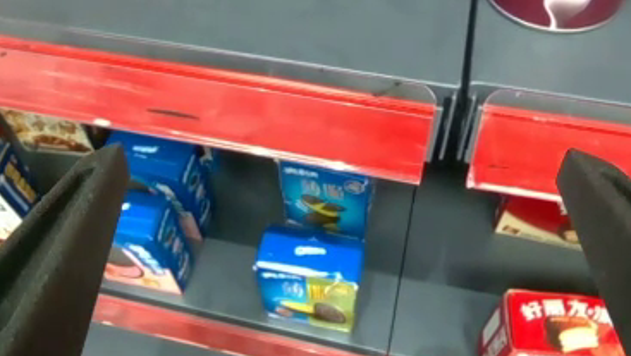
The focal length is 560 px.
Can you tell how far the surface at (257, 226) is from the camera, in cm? 61.3 centimeters
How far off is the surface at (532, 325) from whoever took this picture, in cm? 47.2 centimeters
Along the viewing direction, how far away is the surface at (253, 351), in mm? 575 millimeters
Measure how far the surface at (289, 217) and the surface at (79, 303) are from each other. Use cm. 50.0 centimeters
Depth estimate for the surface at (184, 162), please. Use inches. 21.1 inches
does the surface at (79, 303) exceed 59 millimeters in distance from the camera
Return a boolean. true
